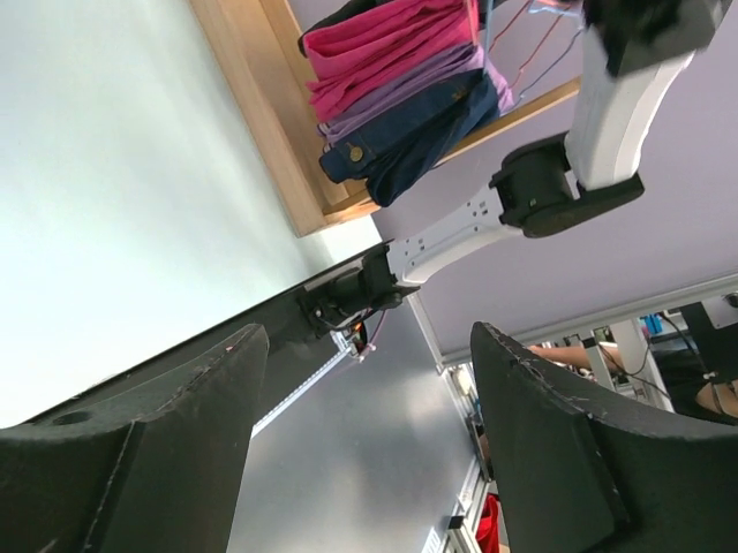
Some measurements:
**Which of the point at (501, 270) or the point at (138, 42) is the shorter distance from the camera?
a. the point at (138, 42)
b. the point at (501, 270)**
a. the point at (138, 42)

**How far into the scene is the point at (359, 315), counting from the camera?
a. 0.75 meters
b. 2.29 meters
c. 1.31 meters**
a. 0.75 meters

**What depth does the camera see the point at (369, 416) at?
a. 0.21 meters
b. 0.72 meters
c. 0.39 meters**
b. 0.72 meters

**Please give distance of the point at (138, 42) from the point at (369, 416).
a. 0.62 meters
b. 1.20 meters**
a. 0.62 meters

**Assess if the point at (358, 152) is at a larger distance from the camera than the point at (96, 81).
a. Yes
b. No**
a. Yes

